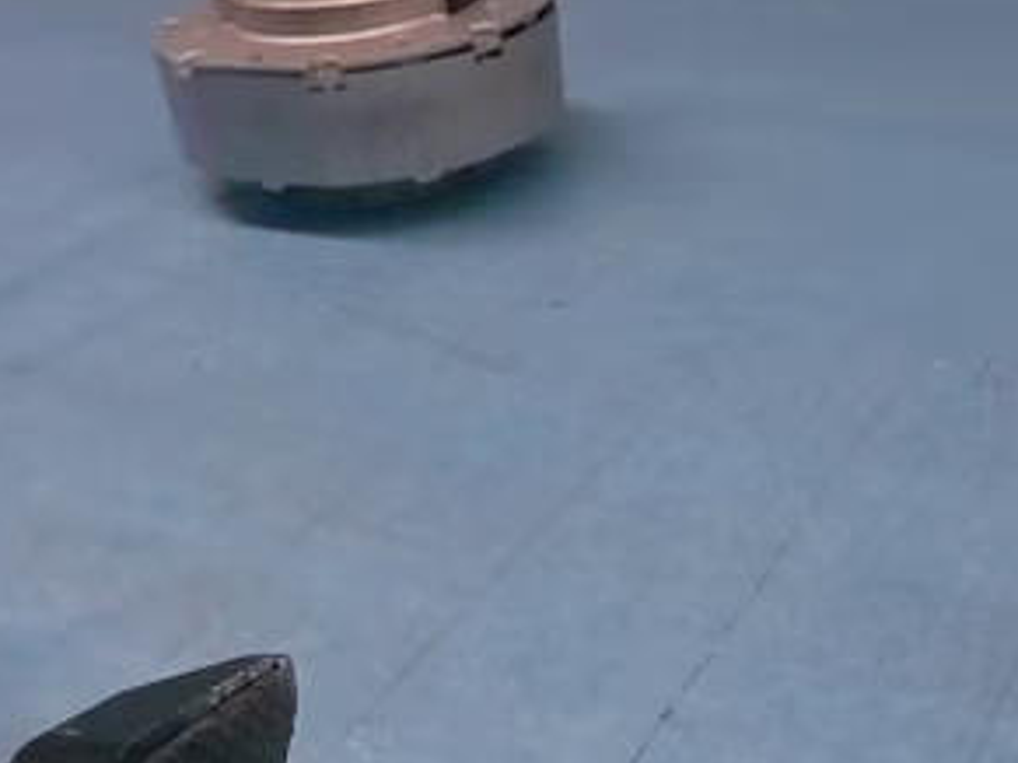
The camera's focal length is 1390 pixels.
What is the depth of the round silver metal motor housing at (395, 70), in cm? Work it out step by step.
Physical size: about 9.6 cm
Edge pixels: (172, 104), (556, 47)
Apparent size = sqrt((556 - 172)^2 + (104 - 47)^2) = 388 px
Depth = focal length * physical size / apparent size = 1390 * 9.6 / 388 = 34.4 cm
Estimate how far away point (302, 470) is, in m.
0.266
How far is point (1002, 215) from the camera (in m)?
0.337
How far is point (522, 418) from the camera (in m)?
0.276
